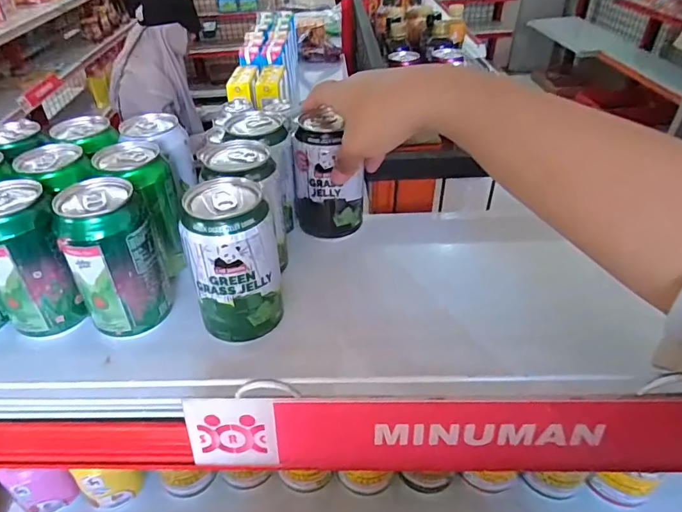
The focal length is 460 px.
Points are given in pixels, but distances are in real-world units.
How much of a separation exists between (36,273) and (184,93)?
61.11 inches

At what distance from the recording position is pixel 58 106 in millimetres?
2235

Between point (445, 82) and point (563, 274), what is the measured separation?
17.9 cm

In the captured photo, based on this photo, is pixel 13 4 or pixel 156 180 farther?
pixel 13 4

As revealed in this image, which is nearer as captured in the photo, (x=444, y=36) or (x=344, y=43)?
(x=444, y=36)

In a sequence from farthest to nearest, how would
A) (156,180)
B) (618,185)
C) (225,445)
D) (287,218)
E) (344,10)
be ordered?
(344,10)
(287,218)
(156,180)
(225,445)
(618,185)

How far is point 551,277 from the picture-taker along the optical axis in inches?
14.97

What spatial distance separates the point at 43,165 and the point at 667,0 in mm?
2767

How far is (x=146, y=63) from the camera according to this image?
5.253 feet

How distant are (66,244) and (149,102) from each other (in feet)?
5.156

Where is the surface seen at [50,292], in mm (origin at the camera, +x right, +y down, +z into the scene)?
(-220, 27, 330)

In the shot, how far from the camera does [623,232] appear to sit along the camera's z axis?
0.273m

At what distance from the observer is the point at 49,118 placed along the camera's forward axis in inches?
85.80

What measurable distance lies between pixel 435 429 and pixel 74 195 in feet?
0.943

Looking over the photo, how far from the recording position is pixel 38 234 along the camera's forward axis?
1.033ft

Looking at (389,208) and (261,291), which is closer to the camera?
(261,291)

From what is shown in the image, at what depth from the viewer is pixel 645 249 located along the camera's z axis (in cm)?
26.6

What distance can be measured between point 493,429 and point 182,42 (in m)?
1.700

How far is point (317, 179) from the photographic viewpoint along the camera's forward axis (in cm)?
41.3

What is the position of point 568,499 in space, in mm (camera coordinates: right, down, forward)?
(230, 249, 500)

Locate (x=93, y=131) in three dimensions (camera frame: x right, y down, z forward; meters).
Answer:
(-0.235, -0.117, 0.417)

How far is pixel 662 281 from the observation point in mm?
265

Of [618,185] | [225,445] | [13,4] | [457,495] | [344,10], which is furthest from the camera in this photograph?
[13,4]
